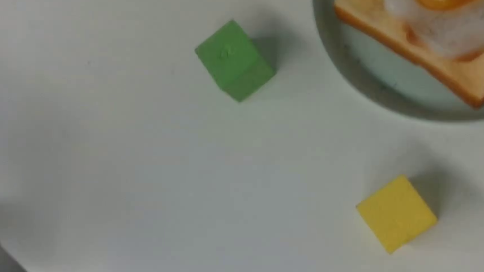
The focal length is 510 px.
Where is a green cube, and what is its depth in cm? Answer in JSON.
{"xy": [236, 65], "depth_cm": 33.9}
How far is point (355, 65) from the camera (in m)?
0.35
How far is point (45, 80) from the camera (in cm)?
42.4
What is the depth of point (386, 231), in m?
0.30
